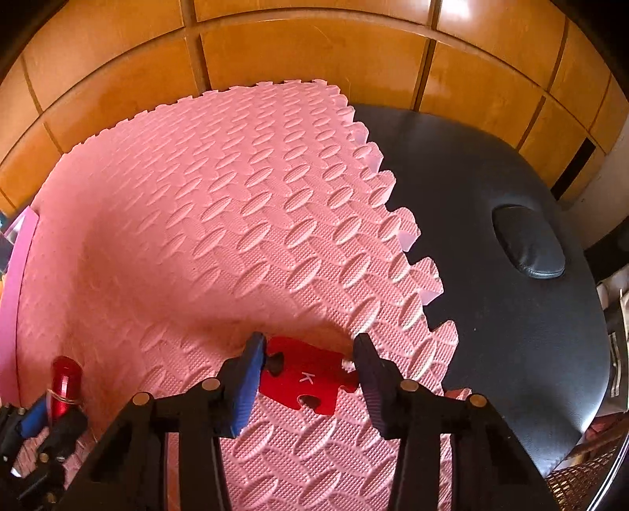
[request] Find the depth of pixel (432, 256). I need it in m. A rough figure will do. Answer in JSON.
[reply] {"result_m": 0.18}
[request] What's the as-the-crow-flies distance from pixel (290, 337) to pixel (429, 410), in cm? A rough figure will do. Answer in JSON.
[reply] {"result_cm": 8}
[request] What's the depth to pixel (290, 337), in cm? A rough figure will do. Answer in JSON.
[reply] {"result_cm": 13}
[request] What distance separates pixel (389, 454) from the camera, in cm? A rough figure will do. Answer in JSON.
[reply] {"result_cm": 10}
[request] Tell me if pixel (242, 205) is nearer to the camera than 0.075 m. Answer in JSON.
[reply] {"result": false}
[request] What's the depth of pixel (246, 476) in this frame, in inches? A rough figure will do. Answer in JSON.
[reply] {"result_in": 4}
